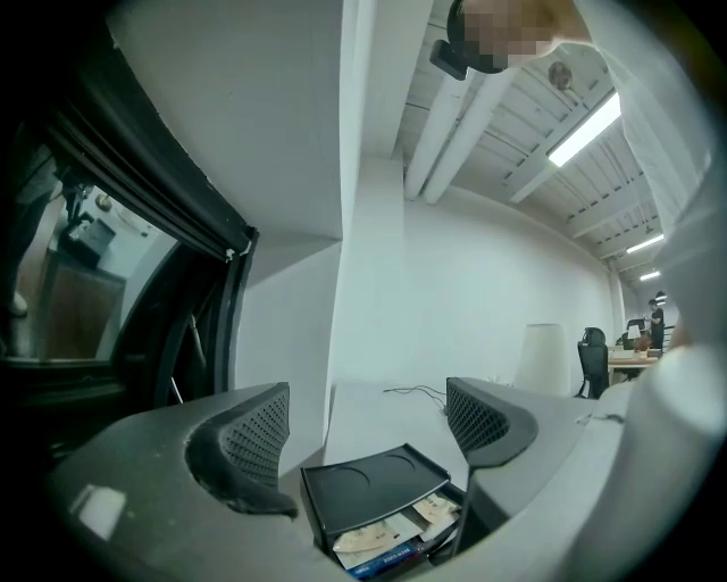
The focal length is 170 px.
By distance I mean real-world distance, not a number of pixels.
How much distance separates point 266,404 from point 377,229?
4.048 feet

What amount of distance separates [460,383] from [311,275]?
1.504ft

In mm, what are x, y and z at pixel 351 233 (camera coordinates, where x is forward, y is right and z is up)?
(1151, -98, 405)

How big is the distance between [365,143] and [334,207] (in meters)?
1.326

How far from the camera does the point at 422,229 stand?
1.432 m

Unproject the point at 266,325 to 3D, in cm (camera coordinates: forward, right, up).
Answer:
(43.5, -27.7, -9.5)

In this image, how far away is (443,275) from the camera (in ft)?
4.458

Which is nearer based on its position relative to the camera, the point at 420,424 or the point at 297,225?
the point at 297,225

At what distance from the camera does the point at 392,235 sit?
118.7 centimetres

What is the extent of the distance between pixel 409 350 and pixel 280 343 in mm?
987

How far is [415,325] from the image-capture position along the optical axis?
123.8 cm

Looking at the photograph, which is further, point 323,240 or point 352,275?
point 352,275

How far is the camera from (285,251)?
48.3 cm

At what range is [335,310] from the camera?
50.0cm

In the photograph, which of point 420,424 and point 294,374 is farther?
point 420,424

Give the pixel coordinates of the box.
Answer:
(368, 488)

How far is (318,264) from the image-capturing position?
484 mm

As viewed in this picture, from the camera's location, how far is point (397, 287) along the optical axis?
1.121 metres
